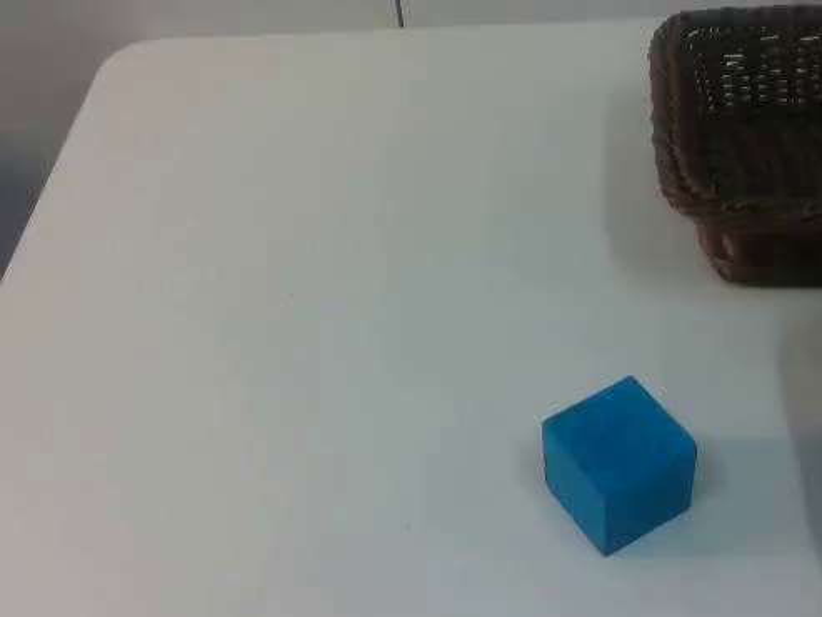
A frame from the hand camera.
**Question:** The blue cube: how wide? Measure in centimeters. Return JSON.
**Answer:** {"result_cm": 6.6}

**Question:** How far does the blue cube lie from the point of view of this shot? Measure in centimeters. Return JSON.
**Answer:** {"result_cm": 43.2}

